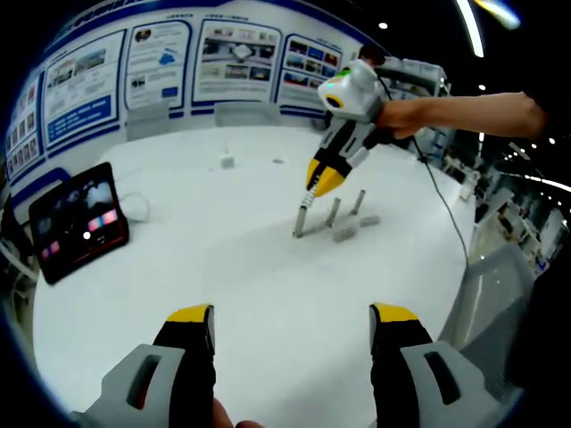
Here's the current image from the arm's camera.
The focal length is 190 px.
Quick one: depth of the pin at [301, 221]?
Maybe 292 millimeters.
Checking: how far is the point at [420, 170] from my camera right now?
966 millimeters, roughly.
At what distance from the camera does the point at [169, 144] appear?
Depth: 632 millimeters.
